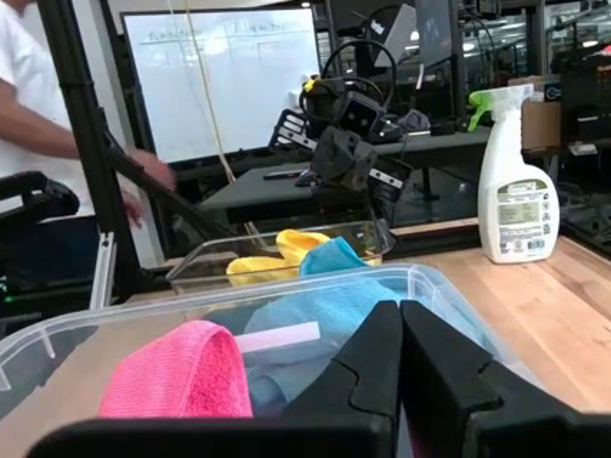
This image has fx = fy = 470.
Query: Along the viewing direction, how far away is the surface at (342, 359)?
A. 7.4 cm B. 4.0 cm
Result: A
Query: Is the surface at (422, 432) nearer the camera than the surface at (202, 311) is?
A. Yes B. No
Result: A
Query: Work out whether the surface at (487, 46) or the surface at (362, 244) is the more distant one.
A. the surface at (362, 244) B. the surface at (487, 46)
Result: B
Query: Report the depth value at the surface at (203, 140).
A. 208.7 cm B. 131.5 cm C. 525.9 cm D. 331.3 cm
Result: D
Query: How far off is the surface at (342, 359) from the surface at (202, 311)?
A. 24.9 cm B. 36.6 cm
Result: A
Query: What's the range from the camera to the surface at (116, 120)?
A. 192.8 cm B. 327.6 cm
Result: B
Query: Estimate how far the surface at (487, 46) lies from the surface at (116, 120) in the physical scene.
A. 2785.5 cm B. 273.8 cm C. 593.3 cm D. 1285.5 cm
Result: B
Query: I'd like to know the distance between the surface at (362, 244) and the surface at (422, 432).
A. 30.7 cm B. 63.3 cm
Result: B
